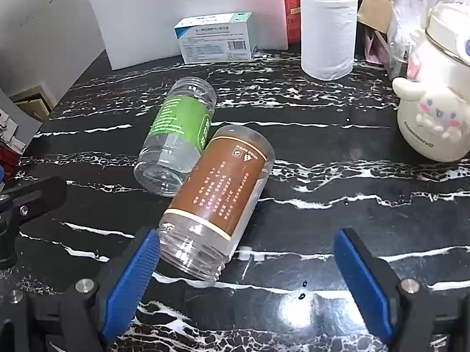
The physical width of the brown label at pixel column 215, row 193 comes out to five centimetres.
The distance separating the brown label at pixel column 215, row 193 and the cream character kettle at pixel column 447, row 94 is roughly twenty centimetres.
